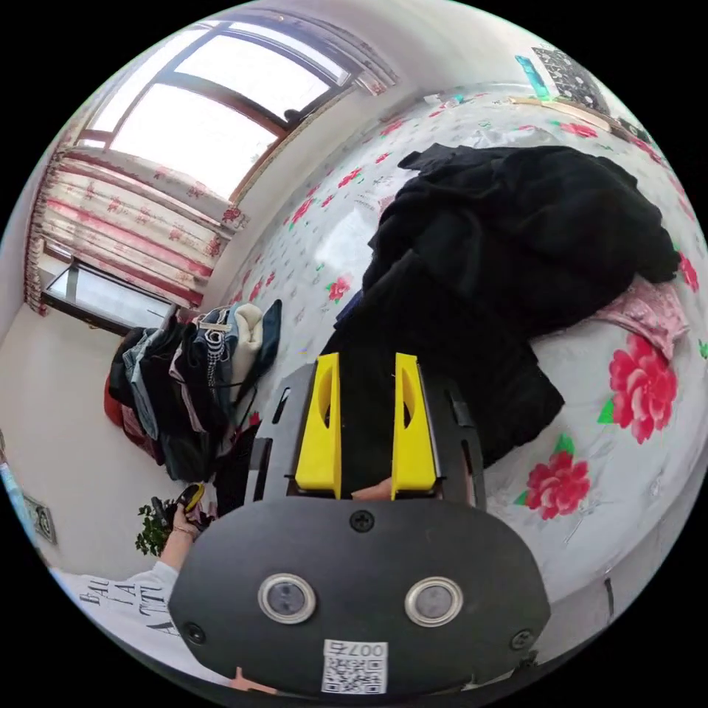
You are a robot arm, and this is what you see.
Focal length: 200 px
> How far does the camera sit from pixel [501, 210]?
Depth: 19.2 cm.
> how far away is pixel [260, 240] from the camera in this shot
I'd say 139.7 cm.
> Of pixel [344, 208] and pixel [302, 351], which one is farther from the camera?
Probably pixel [344, 208].
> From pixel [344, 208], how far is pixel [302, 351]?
roughly 57.8 cm
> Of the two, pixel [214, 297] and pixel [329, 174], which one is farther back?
Pixel [214, 297], by depth.
